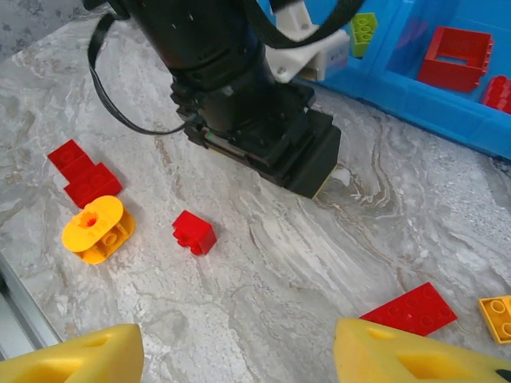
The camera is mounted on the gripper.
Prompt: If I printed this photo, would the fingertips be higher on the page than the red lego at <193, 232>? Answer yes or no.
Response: No.

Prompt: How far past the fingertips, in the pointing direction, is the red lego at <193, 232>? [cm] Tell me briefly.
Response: 18.9 centimetres or so.

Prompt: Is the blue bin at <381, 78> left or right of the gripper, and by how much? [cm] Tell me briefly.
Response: Close to 14.5 centimetres to the right.

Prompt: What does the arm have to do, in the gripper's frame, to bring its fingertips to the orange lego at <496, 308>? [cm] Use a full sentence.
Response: Shift 19.4 centimetres to the right, 10.1 centimetres down and 12.3 centimetres forward.

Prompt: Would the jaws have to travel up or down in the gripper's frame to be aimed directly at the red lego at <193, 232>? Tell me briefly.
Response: Move the gripper down.

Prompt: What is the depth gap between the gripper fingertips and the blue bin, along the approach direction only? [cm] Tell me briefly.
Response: The blue bin: 28.5 centimetres.

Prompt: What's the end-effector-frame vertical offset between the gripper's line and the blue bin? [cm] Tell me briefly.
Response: Target offset 4.7 centimetres up.

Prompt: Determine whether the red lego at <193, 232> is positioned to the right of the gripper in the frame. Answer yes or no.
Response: No.

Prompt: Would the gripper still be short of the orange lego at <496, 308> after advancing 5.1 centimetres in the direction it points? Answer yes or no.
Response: Yes.

